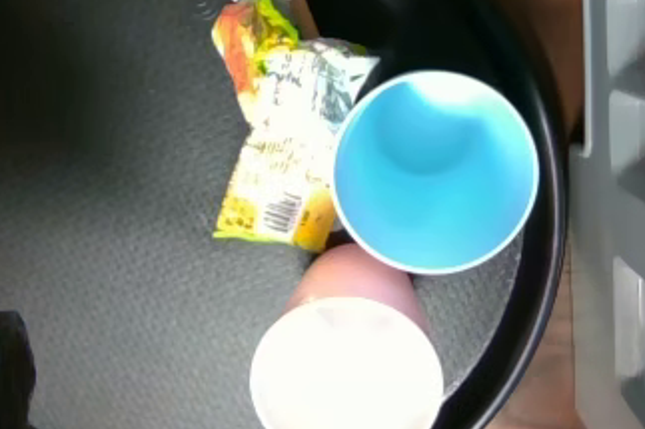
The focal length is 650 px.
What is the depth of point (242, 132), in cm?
32.4
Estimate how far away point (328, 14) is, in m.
0.31
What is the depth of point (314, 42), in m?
0.27
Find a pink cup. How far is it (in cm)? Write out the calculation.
Pixel: (346, 368)
Endpoints: (281, 318), (433, 420)
Span in pixels = √((433 − 281)² + (420 − 318)²) = 183 px
Physical span ≈ 7.4 cm
Distance from the camera = focal length × physical span ÷ span in pixels = 650 × 7.4 ÷ 183 = 26.3 cm
